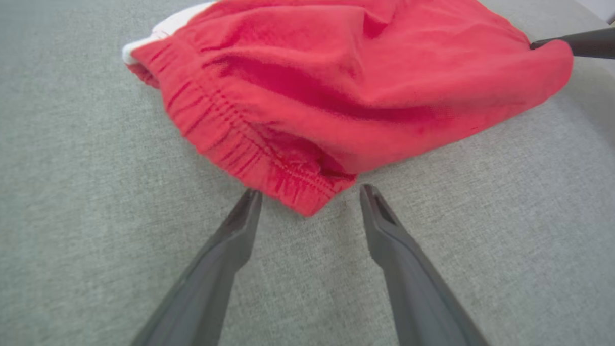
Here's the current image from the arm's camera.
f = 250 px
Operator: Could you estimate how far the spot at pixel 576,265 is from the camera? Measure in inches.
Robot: It's roughly 5.1 inches from the lens.
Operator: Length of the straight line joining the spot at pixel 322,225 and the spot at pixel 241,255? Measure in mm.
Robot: Approximately 42 millimeters.
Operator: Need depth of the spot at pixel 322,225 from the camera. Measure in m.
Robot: 0.112 meters, roughly.
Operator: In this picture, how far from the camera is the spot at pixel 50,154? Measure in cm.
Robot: Looks like 10.9 centimeters.
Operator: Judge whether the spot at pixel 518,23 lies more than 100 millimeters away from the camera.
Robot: yes
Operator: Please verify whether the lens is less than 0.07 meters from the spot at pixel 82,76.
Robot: no
